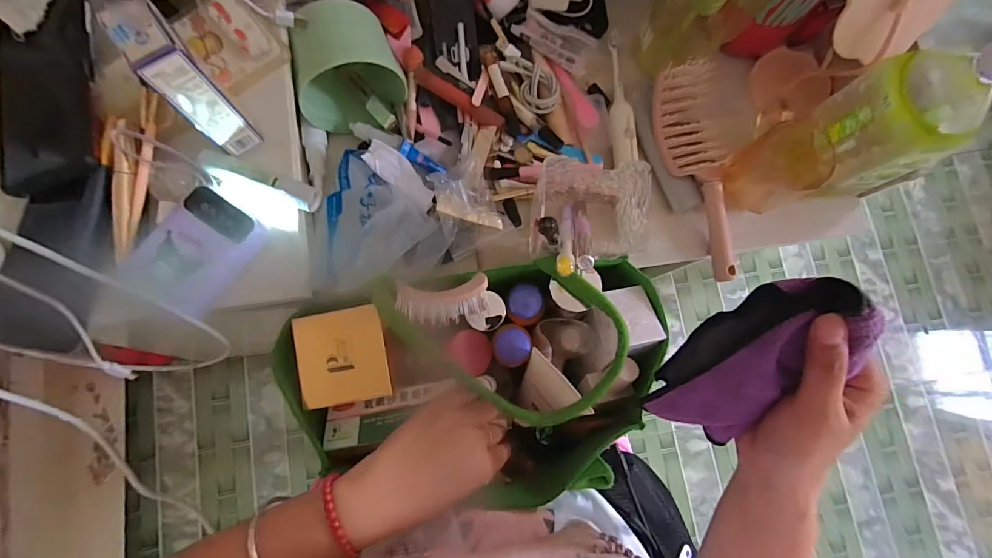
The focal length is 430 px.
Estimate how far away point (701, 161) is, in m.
0.44
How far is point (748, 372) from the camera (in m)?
0.25
